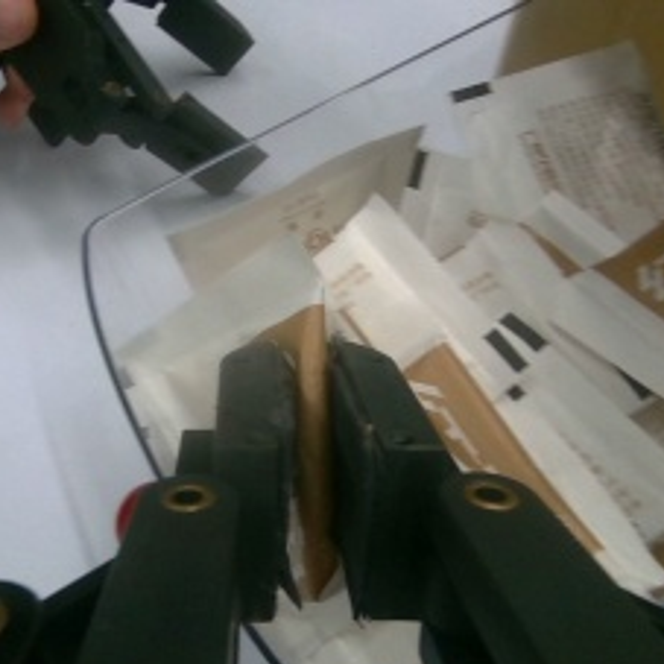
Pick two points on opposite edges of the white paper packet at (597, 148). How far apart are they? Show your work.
Real size ~ 4.6 cm
Endpoints: (478, 184), (663, 129)
Size in the image = sqrt((663 - 478)**2 + (184 - 129)**2) = 193 px
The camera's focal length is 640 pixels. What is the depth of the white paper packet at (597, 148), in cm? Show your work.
Depth = focal length * real size / size in the image = 640 * 4.6 / 193 = 15.3 cm
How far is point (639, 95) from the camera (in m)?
0.15
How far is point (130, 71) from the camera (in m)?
0.20
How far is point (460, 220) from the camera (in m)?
0.15
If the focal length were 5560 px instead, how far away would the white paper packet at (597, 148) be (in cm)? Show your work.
Depth = focal length * real size / size in the image = 5560 * 4.6 / 193 = 132.5 cm
